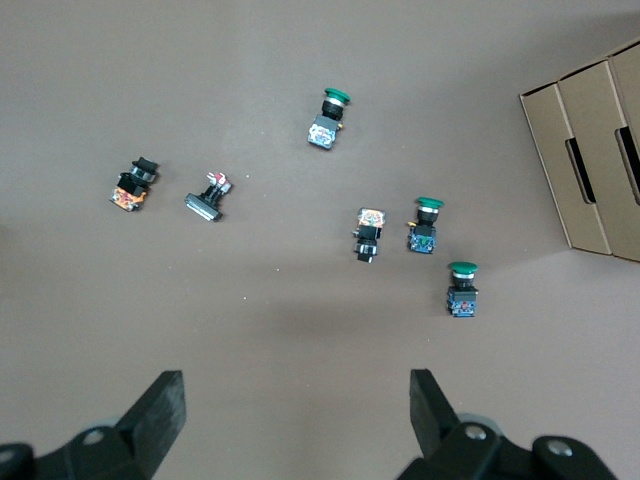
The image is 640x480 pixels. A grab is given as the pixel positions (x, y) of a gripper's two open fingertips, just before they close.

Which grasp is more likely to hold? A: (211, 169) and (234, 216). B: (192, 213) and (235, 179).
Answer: B

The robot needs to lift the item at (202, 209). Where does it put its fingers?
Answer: [[213, 165], [215, 225]]

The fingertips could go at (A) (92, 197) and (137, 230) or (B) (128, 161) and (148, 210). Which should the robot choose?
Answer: B

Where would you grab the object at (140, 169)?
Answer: [[138, 156], [139, 213]]

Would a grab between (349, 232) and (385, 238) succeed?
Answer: Yes

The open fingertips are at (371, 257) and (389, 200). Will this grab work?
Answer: No

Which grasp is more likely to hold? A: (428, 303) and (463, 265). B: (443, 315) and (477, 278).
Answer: B

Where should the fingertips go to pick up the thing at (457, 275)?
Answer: [[441, 288], [480, 288]]

